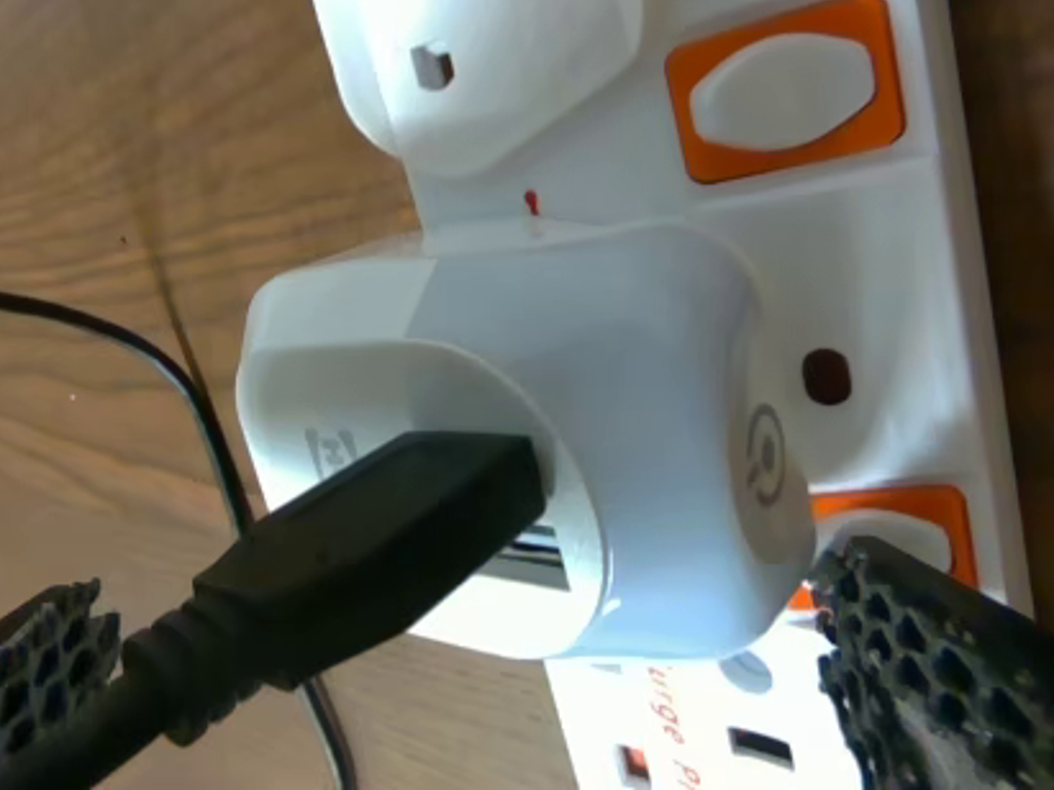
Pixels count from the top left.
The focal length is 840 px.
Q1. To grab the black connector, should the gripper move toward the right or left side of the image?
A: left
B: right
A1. A

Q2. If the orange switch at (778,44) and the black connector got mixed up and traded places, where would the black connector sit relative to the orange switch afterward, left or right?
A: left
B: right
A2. B

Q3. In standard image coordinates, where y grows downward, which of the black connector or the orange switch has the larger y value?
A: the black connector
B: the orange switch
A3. A

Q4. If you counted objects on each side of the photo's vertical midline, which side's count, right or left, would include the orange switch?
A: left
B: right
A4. B

